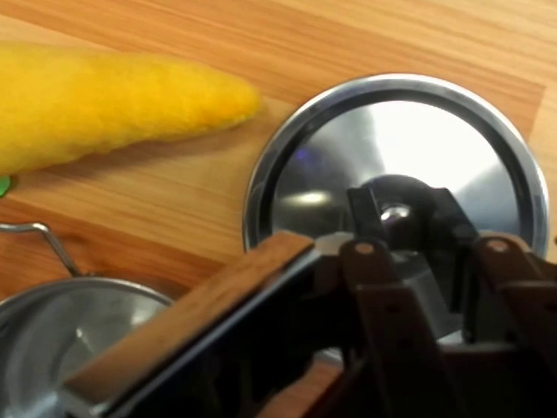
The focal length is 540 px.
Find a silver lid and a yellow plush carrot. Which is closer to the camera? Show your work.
Silver lid: pixel (321, 158), depth ≈ 18.0 cm
Yellow plush carrot: pixel (61, 109), depth ≈ 15.8 cm
Compare the depths: 15.8 < 18.0
Closer: yellow plush carrot
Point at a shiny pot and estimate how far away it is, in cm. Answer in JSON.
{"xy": [54, 343], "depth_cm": 18.7}
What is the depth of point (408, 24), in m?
0.188
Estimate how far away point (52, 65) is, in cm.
16.1
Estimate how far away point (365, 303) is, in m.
0.098
